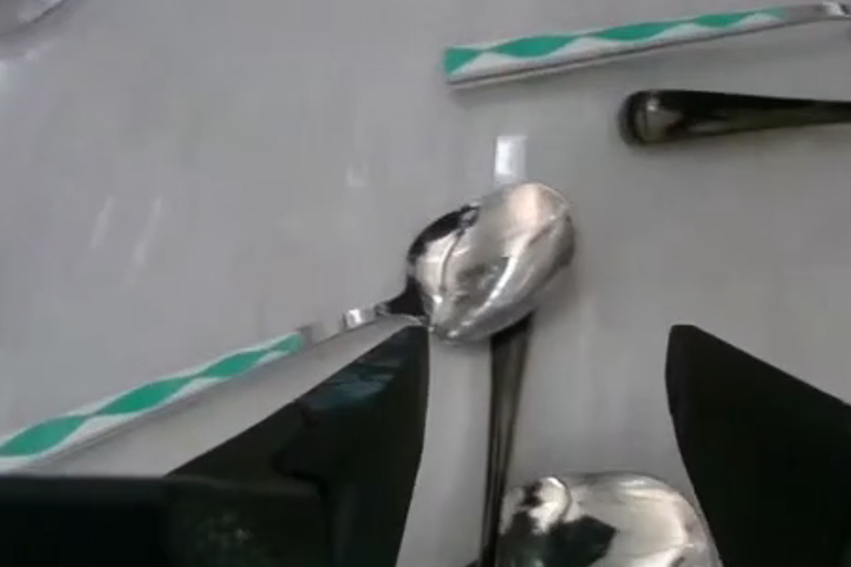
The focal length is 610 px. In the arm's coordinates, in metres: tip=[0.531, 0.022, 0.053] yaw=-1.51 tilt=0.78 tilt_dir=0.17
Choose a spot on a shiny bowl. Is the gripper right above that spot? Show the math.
Shiny bowl: at (606, 524)
Going straight down, the gripper lands at: (548, 409)
Offset right in the image ≈ 0.011 m
Offset up in the image ≈ -0.027 m
Image right, in the arm's axes = (cos(yaw), sin(yaw)) = (cos(-1.51), sin(-1.51)) = (0.061, -0.998)
Image up, in the arm's axes = (-sin(yaw), cos(yaw)) = (0.998, 0.061)
Move = offset right × image right + offset up × image up = 0.011 × (0.061, -0.998) + (-0.027) × (0.998, 0.061) = (-0.026, -0.013) m
New position = tip + move = (0.531, 0.022) + (-0.026, -0.013) = (0.505, 0.009) m
Distance to move = √((-0.026)² + (-0.013)²) = 0.029 m
Lined up (within 0.02 m)? 0.029 ≥ 0.02, so no
